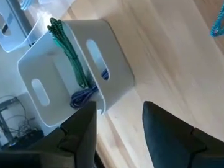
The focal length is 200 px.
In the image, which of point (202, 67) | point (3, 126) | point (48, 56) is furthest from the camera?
point (3, 126)

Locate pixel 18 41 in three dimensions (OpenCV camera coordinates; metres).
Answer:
(-0.192, -0.086, 0.401)

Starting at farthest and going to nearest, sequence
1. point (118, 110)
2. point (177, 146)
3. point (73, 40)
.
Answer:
point (118, 110) > point (73, 40) > point (177, 146)

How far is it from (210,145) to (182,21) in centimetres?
20.6

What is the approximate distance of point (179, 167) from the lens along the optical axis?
0.069 meters

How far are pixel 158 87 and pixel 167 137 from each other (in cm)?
22.2

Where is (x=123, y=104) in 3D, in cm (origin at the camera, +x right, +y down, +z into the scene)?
(1.9, 3.5, 35.1)

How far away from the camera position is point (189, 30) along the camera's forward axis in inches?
9.36

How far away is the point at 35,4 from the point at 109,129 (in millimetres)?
294

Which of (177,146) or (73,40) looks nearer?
(177,146)

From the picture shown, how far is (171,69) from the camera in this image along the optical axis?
271 mm

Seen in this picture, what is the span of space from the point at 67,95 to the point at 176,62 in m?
0.249

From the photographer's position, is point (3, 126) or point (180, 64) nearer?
point (180, 64)

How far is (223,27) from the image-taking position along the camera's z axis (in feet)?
0.693

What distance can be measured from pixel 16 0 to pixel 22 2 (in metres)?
0.050

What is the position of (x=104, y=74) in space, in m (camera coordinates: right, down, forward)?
(-0.012, -0.014, 0.285)

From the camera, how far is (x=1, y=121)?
115.98 inches

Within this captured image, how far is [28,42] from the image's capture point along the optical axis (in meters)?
0.394

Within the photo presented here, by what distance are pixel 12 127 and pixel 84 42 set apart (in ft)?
10.484

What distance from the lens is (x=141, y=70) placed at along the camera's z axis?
302 mm

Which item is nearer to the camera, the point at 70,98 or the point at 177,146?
the point at 177,146

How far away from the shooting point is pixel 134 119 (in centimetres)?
34.6

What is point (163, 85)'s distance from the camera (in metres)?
0.287
